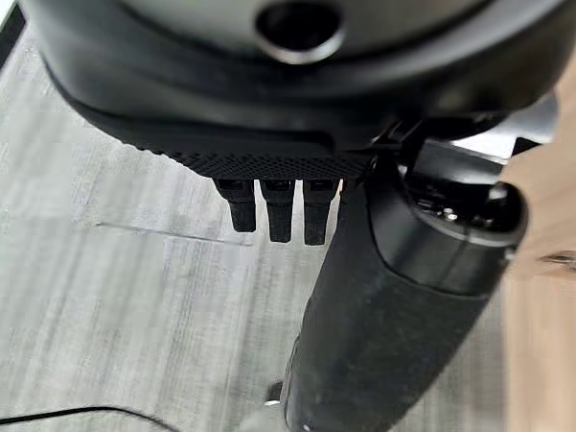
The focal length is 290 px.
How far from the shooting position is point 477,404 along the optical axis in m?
0.48

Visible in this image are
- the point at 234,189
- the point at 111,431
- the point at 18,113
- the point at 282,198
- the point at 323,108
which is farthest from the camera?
the point at 18,113

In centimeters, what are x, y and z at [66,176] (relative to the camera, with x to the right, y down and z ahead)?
(-47.6, -8.4, 65.2)

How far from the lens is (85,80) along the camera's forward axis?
2.11 inches

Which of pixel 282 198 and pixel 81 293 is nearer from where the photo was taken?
pixel 282 198

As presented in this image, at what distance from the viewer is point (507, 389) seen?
490 mm

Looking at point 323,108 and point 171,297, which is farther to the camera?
point 171,297

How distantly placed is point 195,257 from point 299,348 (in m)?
0.53

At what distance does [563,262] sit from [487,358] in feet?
0.69

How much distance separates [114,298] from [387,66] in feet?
2.13

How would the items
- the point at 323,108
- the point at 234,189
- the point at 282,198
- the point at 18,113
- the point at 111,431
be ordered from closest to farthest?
the point at 323,108
the point at 234,189
the point at 282,198
the point at 111,431
the point at 18,113

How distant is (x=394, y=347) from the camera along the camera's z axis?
0.07m

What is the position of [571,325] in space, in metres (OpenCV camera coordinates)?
(0.483, 0.187, 0.466)

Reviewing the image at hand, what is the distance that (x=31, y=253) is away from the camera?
23.51 inches

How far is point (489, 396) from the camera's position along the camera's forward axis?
0.49 metres

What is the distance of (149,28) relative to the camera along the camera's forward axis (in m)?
0.05

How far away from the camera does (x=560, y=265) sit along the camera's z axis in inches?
18.03

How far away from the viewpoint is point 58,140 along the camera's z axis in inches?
26.91

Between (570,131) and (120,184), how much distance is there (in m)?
0.73

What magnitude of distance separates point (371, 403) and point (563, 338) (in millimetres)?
607

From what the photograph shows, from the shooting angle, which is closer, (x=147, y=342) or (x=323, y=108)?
(x=323, y=108)

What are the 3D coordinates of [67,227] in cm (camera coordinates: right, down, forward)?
(-45.0, 2.4, 61.4)

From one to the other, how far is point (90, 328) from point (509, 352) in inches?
30.59
